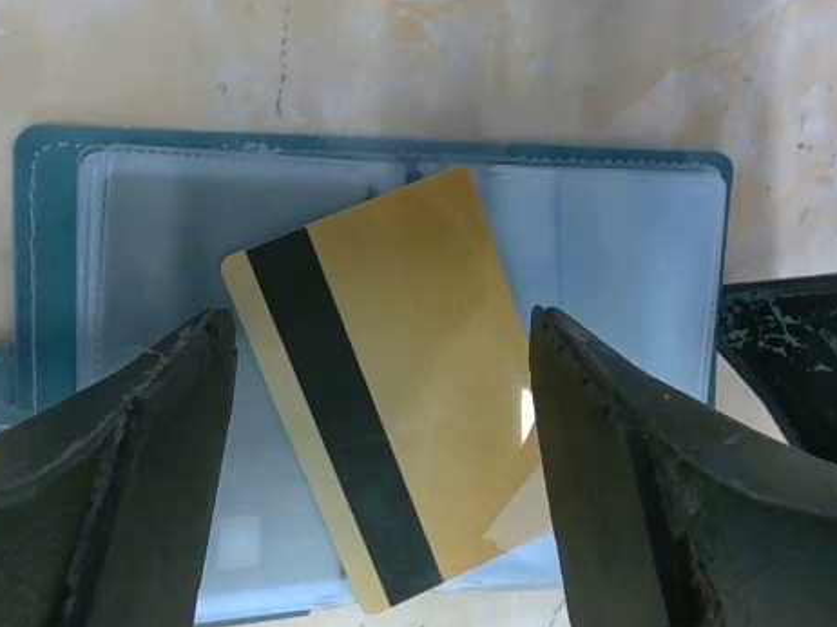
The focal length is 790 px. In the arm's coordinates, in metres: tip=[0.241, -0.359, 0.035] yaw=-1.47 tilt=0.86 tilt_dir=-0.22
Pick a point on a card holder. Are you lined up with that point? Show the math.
Card holder: pixel (51, 283)
Where the gripper would land if lowered straight down: (362, 319)
Offset right in the image ~ -0.058 m
Offset up in the image ~ 0.010 m
Image right, in the arm's axes = (cos(yaw), sin(yaw)) = (cos(-1.47), sin(-1.47)) = (0.101, -0.995)
Image up, in the arm's axes = (-sin(yaw), cos(yaw)) = (0.995, 0.101)
Move = offset right * image right + offset up * image up = -0.058 * (0.101, -0.995) + 0.010 * (0.995, 0.101) = (0.004, 0.059) m
Goal = tip + move = (0.241, -0.359) + (0.004, 0.059) = (0.245, -0.300) m
Length of the move = sqrt(0.004**2 + 0.059**2) = 0.059 m
Lined up (within 0.02 m)? 0.059 >= 0.02, so no
